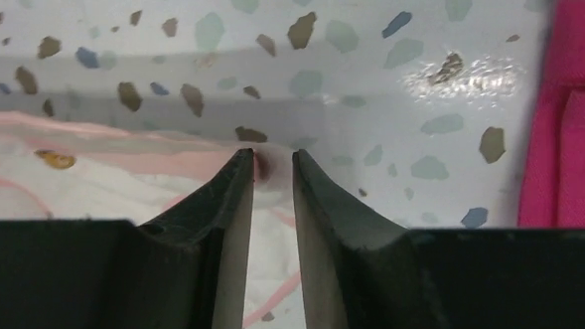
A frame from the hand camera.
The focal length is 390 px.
Q: If this photo were mirrored left to right, would the part of the fabric at (19, 167) end up on the right half?
A: yes
Q: Looking at a transparency of this image from the side where it reads correctly, is the magenta cloth at (552, 190) to the left or right?
A: right
